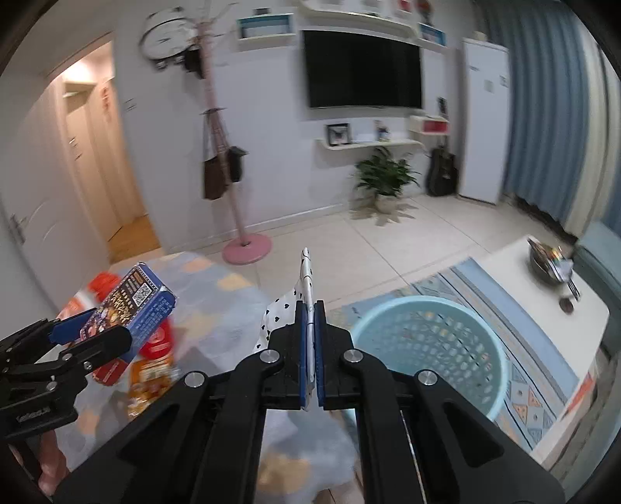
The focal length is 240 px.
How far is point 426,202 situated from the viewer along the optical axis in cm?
205.5

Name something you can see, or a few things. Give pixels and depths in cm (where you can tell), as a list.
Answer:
- potted plant (384, 178): 170.9 cm
- light blue perforated basket (427, 341): 40.5 cm
- pink coat stand (245, 248): 165.5 cm
- white low table (551, 295)
- dish (551, 260)

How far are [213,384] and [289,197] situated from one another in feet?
5.97

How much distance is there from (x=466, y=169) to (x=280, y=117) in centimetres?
180.1

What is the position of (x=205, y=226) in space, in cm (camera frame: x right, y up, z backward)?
(-81.1, 20.2, -171.7)

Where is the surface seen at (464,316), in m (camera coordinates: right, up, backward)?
(0.261, -0.109, -0.334)

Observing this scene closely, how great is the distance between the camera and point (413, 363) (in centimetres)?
44.4

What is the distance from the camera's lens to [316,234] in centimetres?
176.4

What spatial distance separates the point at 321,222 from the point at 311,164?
46.1 centimetres

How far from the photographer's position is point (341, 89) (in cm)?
141.5

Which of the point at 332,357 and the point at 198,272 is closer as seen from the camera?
the point at 332,357

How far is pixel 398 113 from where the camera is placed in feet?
5.51

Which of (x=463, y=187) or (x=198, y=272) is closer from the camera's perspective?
(x=198, y=272)

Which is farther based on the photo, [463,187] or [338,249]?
[463,187]

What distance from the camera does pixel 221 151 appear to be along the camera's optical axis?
124.5 centimetres

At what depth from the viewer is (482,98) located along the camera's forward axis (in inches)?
54.88

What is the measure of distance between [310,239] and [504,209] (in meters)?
2.04

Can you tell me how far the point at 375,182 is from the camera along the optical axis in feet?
5.75
